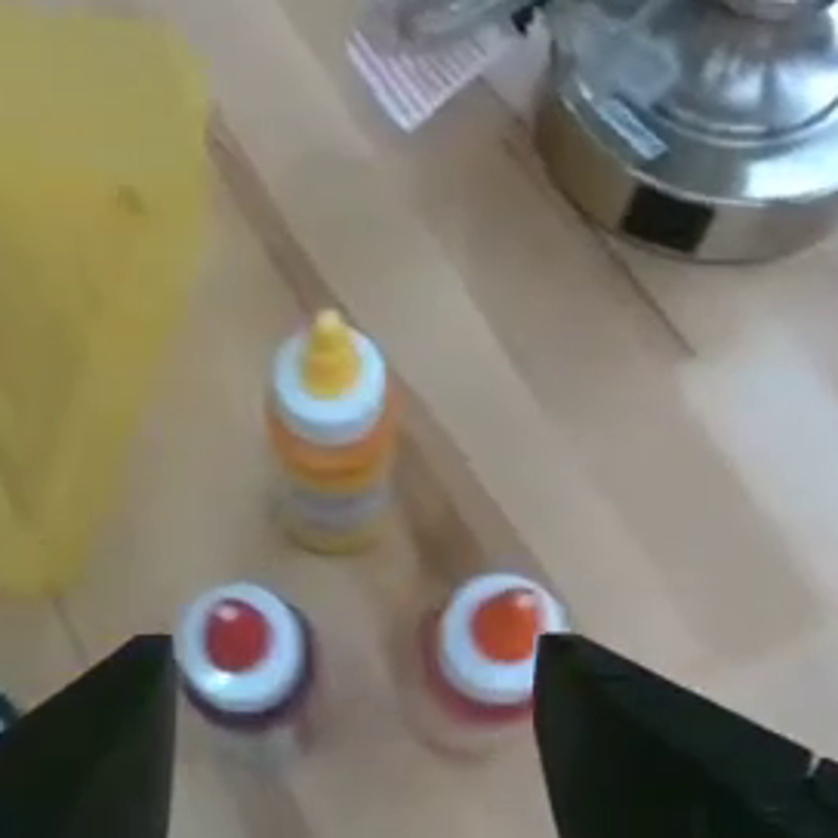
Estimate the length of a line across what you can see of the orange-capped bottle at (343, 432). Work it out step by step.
Real size ≈ 3.2 cm
Edges: (269, 432), (392, 432)
Apparent size = 392 − 269 = 123 px
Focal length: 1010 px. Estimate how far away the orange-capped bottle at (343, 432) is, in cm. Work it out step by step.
Distance = focal length × real size / apparent size = 1010 × 3.2 / 123 = 26.3 cm
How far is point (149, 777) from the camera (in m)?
0.088
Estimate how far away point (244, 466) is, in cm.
34.1
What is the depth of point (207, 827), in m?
0.302
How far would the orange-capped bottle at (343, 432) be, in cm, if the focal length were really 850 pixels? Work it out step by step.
Distance = focal length × real size / apparent size = 850 × 3.2 / 123 = 22.1 cm
